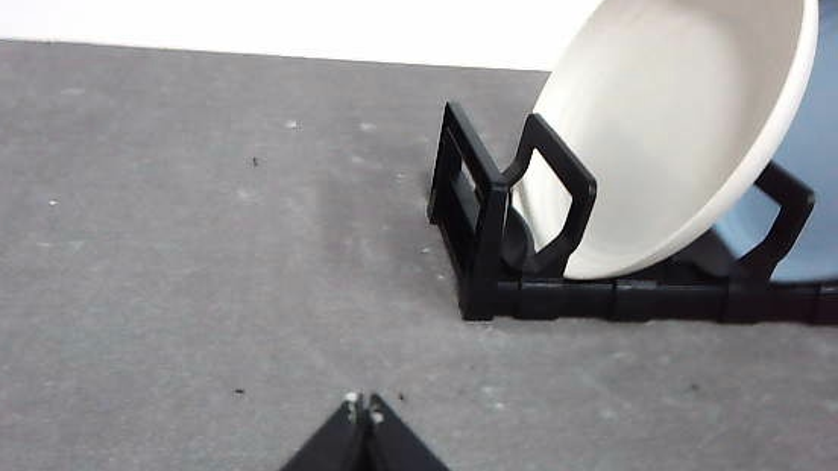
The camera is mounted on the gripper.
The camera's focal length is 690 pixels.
Query: Do I correct left or right to get aligned with the light blue plate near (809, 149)?
Result: right
Query: Lateral shift needed to align the end effector with the rack near (506, 278) in metres?
Result: right by 0.075
Query: How far should I advance the hand so its fingertips are level with the rack near (506, 278) in metres? Digits only.
Result: 0.225
Query: Along the approach direction, how far is the light blue plate past the fingertips in metres? Digits only.
Result: 0.299
